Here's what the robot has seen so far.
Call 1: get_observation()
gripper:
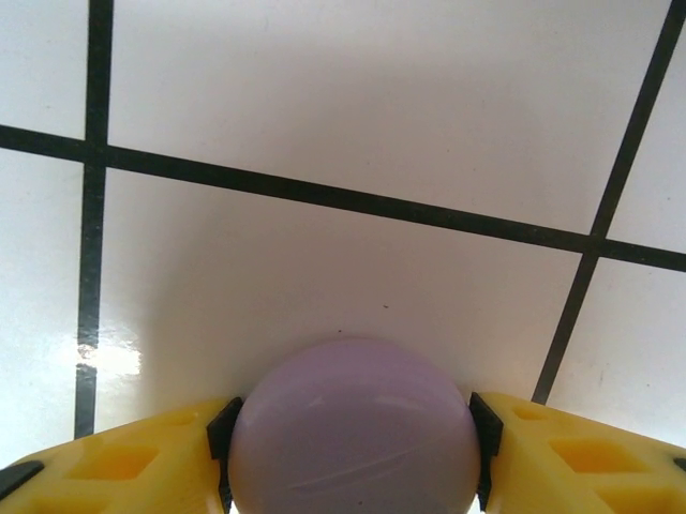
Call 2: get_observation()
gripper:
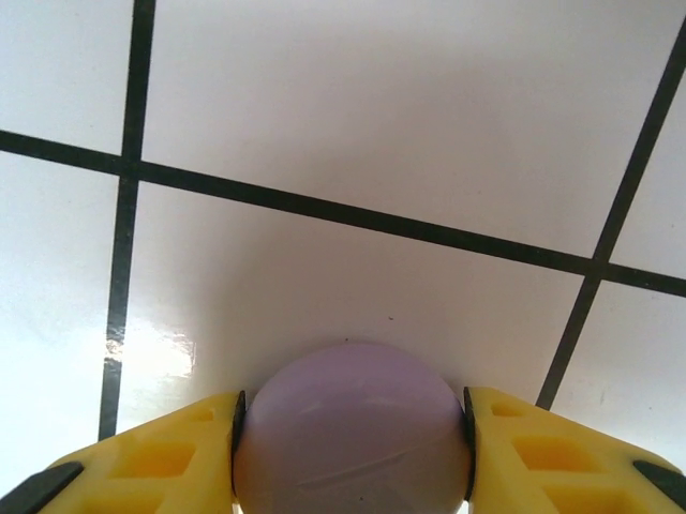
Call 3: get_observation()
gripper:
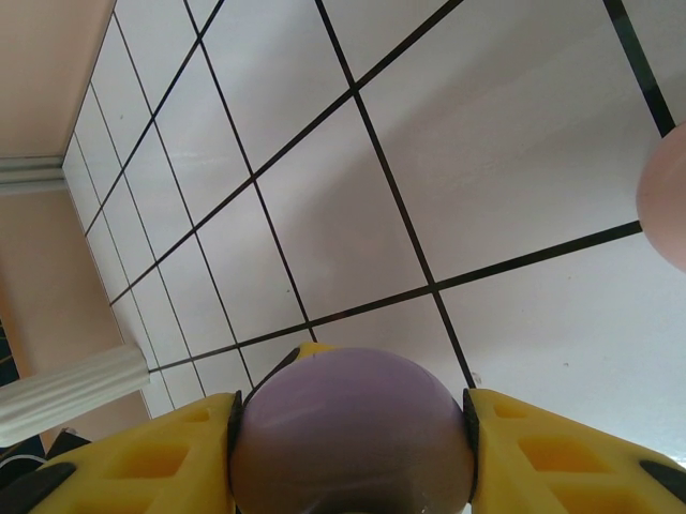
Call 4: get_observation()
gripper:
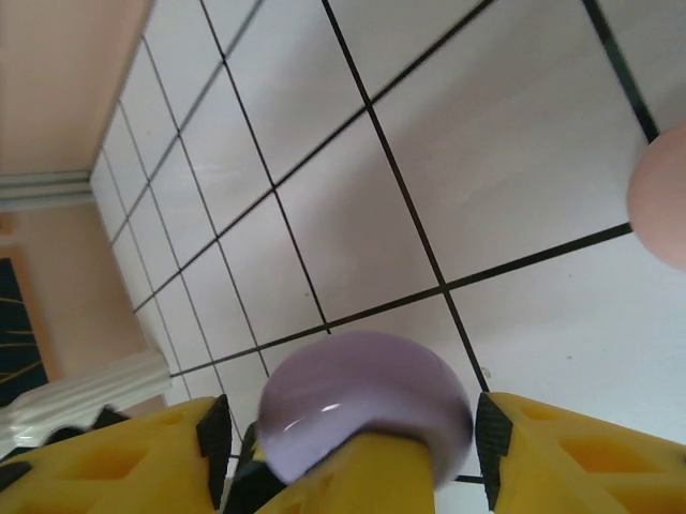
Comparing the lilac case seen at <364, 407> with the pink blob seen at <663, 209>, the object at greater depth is the pink blob.
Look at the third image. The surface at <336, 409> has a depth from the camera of seventy-six millimetres.
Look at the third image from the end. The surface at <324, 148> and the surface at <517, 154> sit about thirty-nine millimetres from each other.
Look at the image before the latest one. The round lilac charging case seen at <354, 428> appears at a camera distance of seventy-four millimetres.
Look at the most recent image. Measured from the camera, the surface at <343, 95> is two hundred twenty-seven millimetres away.
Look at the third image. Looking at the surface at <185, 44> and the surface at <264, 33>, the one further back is the surface at <185, 44>.
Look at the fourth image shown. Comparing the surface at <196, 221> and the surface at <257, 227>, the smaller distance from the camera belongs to the surface at <257, 227>.
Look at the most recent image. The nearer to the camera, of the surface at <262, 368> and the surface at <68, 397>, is the surface at <262, 368>.
